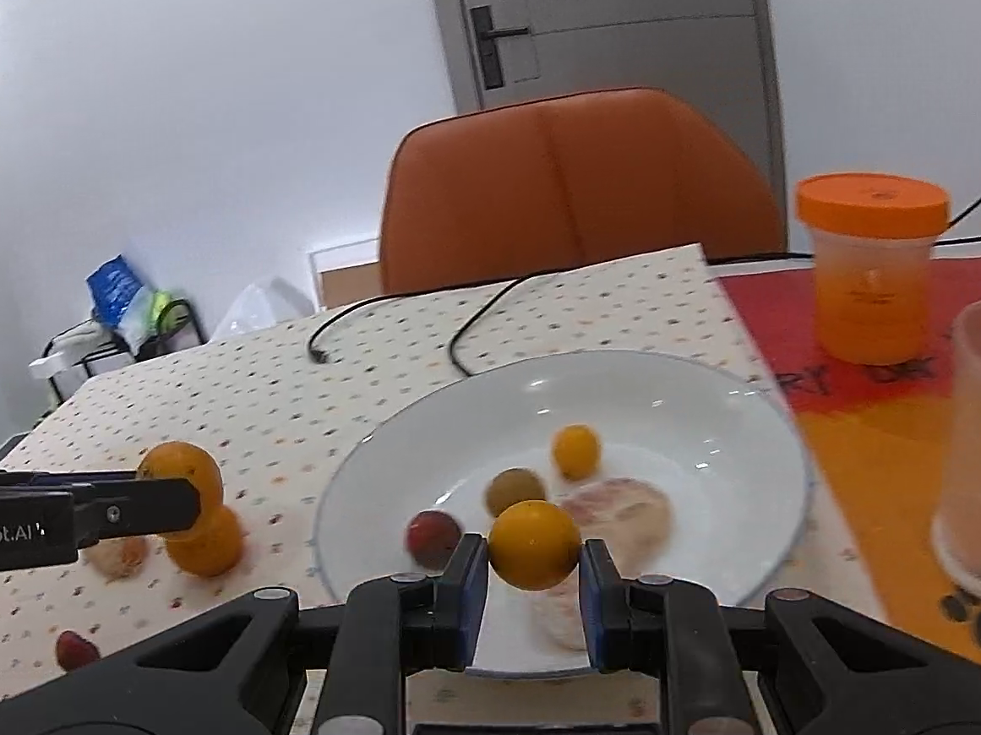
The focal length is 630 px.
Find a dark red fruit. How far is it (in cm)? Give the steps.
Position in the image: (433, 534)
Endpoints: (417, 562), (445, 512)
Apparent span = sqrt((445 - 417)^2 + (562 - 512)^2) = 57 px
Actual span: about 2.4 cm
Depth = focal length * actual span / apparent span = 630 * 2.4 / 57 = 26.5 cm
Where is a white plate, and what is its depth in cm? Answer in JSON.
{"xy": [681, 427], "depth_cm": 30.6}
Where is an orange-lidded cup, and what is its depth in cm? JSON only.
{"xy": [874, 225], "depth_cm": 31.2}
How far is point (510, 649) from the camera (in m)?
0.212
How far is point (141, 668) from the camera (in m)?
0.060
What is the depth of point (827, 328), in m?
0.382
